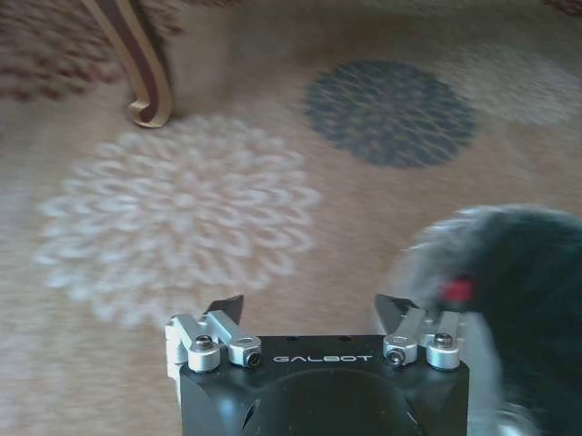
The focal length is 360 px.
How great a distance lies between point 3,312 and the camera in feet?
1.571

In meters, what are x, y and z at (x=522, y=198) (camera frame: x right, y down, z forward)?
(0.411, -0.044, 0.636)

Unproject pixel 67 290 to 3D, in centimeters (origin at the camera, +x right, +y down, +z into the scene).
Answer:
(-31.7, 9.5, 50.1)

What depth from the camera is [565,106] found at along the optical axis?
2.624 feet

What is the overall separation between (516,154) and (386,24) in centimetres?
54.4

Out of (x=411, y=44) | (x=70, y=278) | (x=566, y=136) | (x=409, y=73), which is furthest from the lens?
(x=411, y=44)

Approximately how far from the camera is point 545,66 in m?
0.894

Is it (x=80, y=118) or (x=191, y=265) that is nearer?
(x=191, y=265)

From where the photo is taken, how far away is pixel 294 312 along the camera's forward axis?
497mm

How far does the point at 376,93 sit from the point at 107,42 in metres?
0.675

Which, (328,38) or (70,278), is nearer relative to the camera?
(70,278)

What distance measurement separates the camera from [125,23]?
546 millimetres

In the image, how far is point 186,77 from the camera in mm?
808

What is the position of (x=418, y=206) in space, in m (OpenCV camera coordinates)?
(0.217, -0.028, 0.617)

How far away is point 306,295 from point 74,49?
832mm

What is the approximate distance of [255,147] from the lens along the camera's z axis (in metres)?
0.685

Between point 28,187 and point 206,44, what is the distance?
541mm

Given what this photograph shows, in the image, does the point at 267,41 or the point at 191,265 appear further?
the point at 267,41

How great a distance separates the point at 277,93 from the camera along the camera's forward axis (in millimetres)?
788

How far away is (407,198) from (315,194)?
0.534 ft

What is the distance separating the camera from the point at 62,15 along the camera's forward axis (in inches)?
37.23

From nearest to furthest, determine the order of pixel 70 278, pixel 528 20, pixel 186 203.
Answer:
pixel 70 278 → pixel 186 203 → pixel 528 20

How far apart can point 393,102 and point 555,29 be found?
2.092 ft
